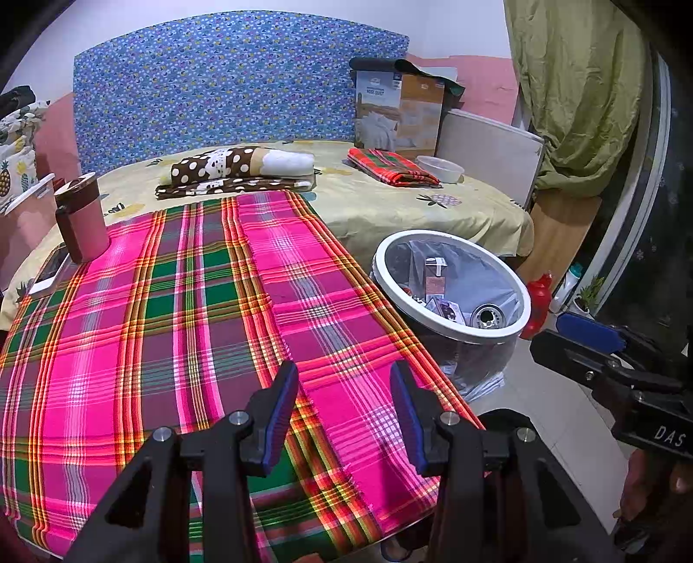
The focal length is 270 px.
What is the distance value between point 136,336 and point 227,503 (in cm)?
25.1

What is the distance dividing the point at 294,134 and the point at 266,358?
1439 millimetres

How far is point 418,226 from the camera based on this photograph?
70.8 cm

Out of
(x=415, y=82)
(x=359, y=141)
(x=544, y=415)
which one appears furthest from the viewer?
(x=359, y=141)

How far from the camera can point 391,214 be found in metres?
0.685

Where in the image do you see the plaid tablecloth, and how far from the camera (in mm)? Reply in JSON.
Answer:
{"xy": [173, 303], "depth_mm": 256}

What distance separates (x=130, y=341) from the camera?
8.17 inches

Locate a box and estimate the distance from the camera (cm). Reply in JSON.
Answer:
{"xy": [398, 113], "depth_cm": 99.9}

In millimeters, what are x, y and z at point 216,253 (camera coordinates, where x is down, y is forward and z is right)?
(-63, 334, -173)

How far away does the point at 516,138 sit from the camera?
0.821 meters

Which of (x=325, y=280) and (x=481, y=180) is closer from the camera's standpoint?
(x=325, y=280)

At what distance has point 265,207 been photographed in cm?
45.4

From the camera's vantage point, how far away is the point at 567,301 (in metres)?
0.867

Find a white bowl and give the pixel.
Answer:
(439,168)

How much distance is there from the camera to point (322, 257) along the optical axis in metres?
0.347

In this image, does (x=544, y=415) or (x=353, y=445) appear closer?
(x=353, y=445)

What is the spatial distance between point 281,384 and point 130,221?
0.513 metres

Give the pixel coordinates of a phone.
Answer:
(50, 271)

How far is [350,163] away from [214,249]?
0.900 metres

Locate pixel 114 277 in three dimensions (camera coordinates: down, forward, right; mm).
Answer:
(-31, 273, -320)

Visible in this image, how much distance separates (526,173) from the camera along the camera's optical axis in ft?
2.777
